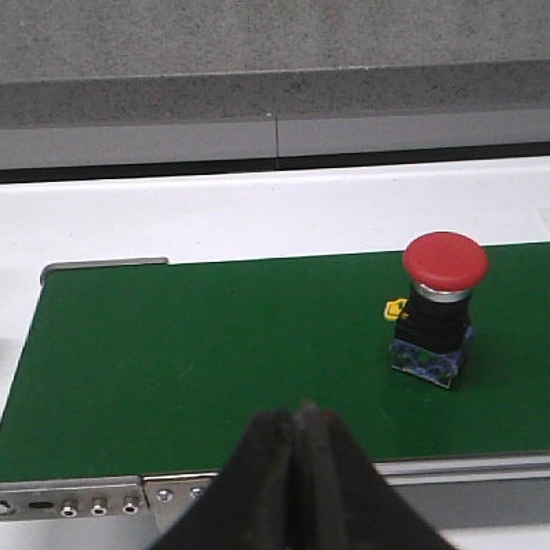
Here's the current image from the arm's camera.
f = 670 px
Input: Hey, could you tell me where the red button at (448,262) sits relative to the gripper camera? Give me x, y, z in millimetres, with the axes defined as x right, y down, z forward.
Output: (72, -17, 313)
